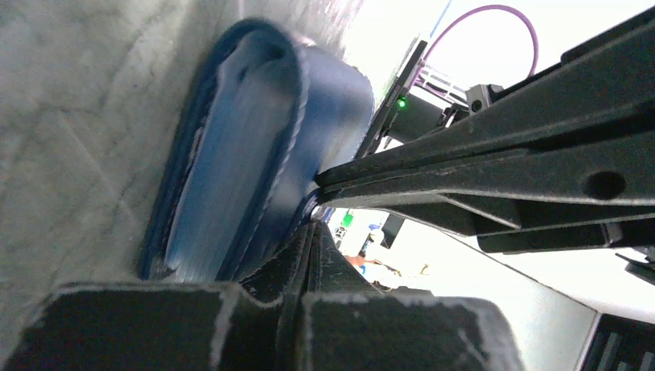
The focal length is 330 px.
Now find how far the surface at (229, 131) is from the surface at (189, 244). Answer in a sentence.
Measured in 3D, the distance from the surface at (189, 244) to the surface at (229, 131) is 1.3 inches.
What distance separates the surface at (189, 244) from the camera? Answer in a sentence.
Along the camera's viewing axis, the surface at (189, 244) is 3.5 inches out.
The surface at (229, 131) further away than the surface at (472, 94)? (yes/no)
no
Any idea how far the surface at (636, 167) is from the surface at (219, 129)? Answer in a sentence.
The real-world distance between the surface at (636, 167) and the surface at (219, 129) is approximately 4.2 inches.
